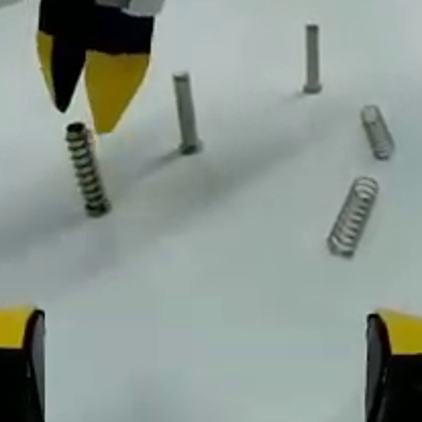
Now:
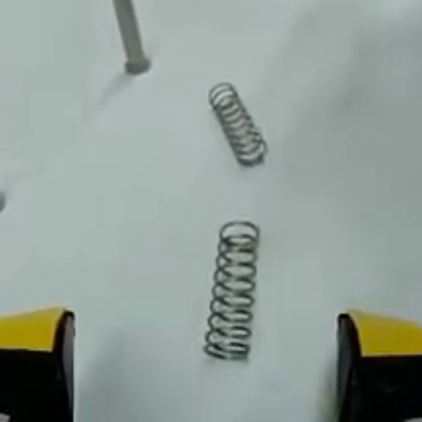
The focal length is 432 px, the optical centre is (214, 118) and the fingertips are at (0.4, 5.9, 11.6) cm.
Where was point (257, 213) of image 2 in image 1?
[381, 181]
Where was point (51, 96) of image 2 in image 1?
[243, 95]
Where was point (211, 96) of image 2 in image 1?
[362, 113]
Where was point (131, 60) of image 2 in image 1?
[308, 83]
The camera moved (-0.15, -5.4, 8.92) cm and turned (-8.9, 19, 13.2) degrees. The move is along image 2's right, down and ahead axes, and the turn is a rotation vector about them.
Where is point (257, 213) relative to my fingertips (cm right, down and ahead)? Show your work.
In image 1: (381, 181)
Lens distortion: large, but it has little effect on this depth
Corrected for the turn = (381, 181) rotated by (8.9, -19, -13.2) degrees = (232, 90)
Parallax in y = 90 − 213 = -123 px
Pixels from centre = 90 − 118 = -28 px
Depth = (focal length × move down − pixels from centre × move ahead) / parallax = (432 × (-5.4) − (-28) × 8.92) / (-123) = (-2332.8 − (-249.76)) / (-123) = -2083.04 / (-123) = 16.9 cm
Right of the camera = (x − centre x) × depth / focal length = (257 − 214) × 16.9 / 432 = 1.7 cm
Down from the camera = (y − centre y) × depth / focal length = (213 − 118) × 16.9 / 432 = 3.7 cm
From the fingertips = (right, down, depth) − fingertips = (1.7, 3.7, 16.9) − (0.4, 5.9, 11.6) = (1.3, -2.2, 5.3) cm
Between the fingers? no
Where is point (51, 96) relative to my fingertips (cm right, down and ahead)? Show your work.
In image 1: (243, 95)
Lens distortion: small
Corrected for the turn = (243, 95) rotated by (8.9, -19, -13.2) degrees = (82, 35)
Parallax in y = 35 − 96 = -61 px
Pixels from centre = 35 − 118 = -83 px
Depth = (focal length × move down − pixels from centre × move ahead) / parallax = (432 × (-5.4) − (-83) × 8.92) / (-61) = (-2332.8 − (-740.36)) / (-61) = -1592.44 / (-61) = 26.1 cm
Right of the camera ≈ -10.4 cm
Down from the camera ≈ -1.3 cm
From the fingertips = (right, down, depth) − fingertips = (-10.4, -1.3, 26.1) − (0.4, 5.9, 11.6) = (-10.8, -7.2, 14.5) cm
Between the fingers? no
